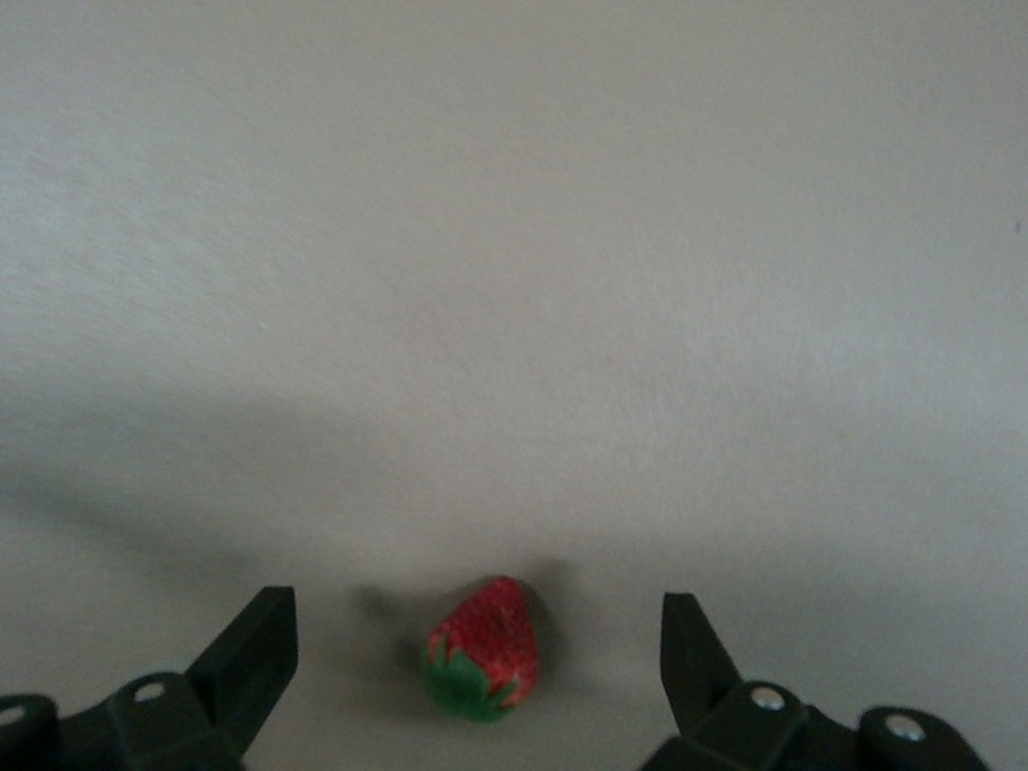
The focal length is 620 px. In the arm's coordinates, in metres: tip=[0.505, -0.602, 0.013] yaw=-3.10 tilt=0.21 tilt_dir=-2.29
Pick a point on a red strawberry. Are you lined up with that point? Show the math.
Red strawberry: at (479, 662)
Where the gripper would land: (479, 624)
Offset right in the image ~ 0.000 m
Offset up in the image ~ -0.009 m
Image right, in the arm's axes = (cos(yaw), sin(yaw)) = (cos(-3.10), sin(-3.10)) = (-0.999, -0.042)
Image up, in the arm's axes = (-sin(yaw), cos(yaw)) = (0.042, -0.999)
Move = offset right * image right + offset up * image up = 0.000 * (-0.999, -0.042) + (-0.009) * (0.042, -0.999) = (0.000, 0.009) m
Goal = tip + move = (0.505, -0.602) + (0.000, 0.009) = (0.505, -0.593) m
Length of the move = sqrt(0.000**2 + 0.009**2) = 0.009 m
Lined up (within 0.02 m)? 0.009 < 0.02, so yes
